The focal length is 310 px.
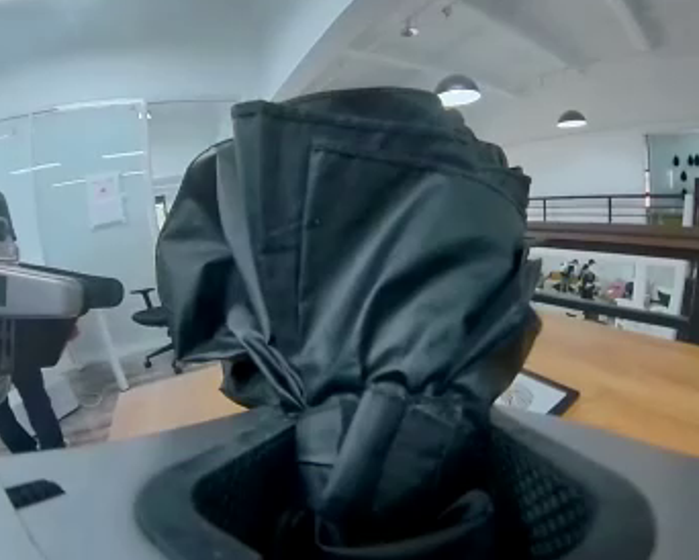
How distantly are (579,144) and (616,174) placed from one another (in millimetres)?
905

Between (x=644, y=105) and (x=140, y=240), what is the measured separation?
712.8cm

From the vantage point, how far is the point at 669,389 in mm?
332

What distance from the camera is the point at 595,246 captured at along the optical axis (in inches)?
25.17

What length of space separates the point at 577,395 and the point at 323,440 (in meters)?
0.49

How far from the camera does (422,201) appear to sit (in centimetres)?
8.0

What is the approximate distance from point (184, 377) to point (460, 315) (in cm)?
74.2

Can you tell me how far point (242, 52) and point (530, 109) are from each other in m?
5.12

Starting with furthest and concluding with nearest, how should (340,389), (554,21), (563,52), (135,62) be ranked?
(563,52) → (554,21) → (135,62) → (340,389)

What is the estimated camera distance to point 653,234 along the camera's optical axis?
19.96 inches

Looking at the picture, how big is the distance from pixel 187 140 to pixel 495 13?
406.7 centimetres

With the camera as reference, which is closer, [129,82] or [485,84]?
[129,82]

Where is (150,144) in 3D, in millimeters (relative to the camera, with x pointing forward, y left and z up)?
(2618, 1957, 1269)

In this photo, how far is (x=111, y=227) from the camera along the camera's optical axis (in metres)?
2.53

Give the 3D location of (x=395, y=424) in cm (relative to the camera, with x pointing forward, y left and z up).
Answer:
(7.0, -1.0, -3.5)

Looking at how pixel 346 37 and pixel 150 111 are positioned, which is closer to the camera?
pixel 346 37

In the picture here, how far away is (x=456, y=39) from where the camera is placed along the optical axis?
11.526 feet

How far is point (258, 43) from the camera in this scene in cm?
271.8

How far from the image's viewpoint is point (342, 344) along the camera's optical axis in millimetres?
77

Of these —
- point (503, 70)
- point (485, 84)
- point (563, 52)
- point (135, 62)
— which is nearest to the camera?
point (135, 62)

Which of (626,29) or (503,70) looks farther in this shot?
(503,70)

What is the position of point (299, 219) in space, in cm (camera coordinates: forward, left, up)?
(7.6, 1.3, 1.5)

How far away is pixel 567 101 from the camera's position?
13.713 ft
